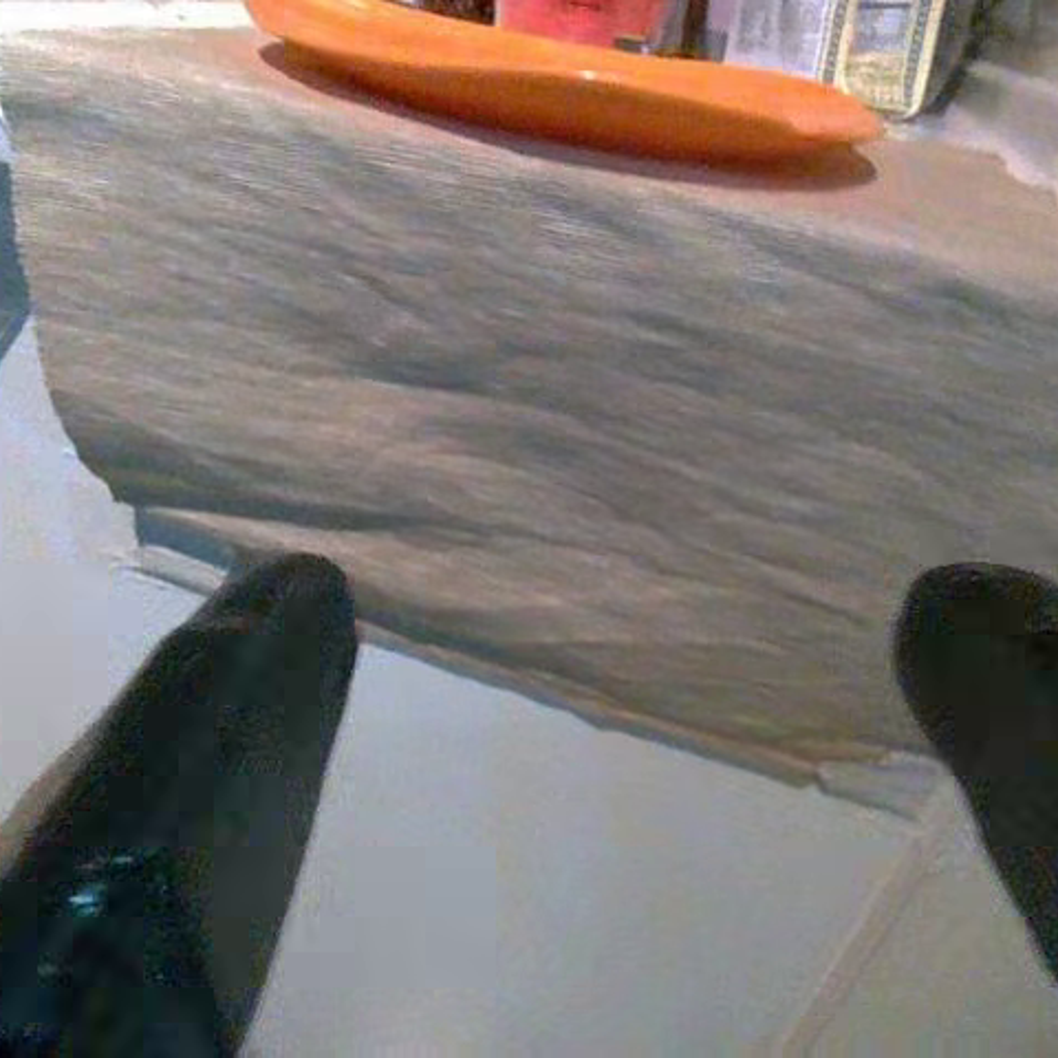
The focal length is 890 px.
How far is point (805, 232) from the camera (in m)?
0.226
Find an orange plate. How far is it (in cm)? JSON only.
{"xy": [534, 87], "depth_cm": 22.6}
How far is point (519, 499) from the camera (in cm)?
29.0
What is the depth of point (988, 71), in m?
0.587
